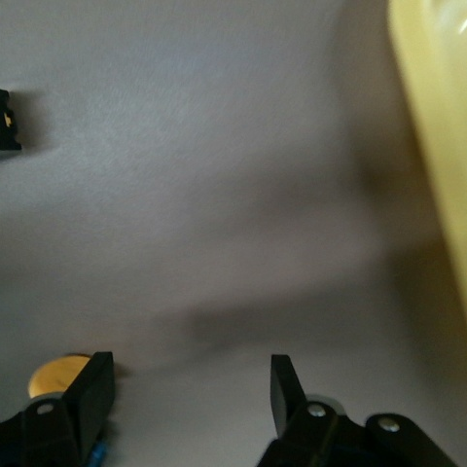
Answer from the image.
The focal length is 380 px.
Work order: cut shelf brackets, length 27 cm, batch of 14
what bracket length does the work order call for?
The work order calls for a bracket length of 27 cm.

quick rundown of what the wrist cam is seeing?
The camera looks onto a plain grey surface with soft shadows across it, and two gripper fingers reach in from the bottom. A rounded yellow-orange item sits by the left finger with a bit of blue below it. A pale yellow object runs along the right edge, and a small dark item is cut off at the left edge.

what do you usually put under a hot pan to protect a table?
A trivet or heat mat

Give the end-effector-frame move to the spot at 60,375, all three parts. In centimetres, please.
Looks like 7.2 centimetres to the left, 1.7 centimetres down and 3.0 centimetres forward.

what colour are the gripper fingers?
The gripper fingers are black.

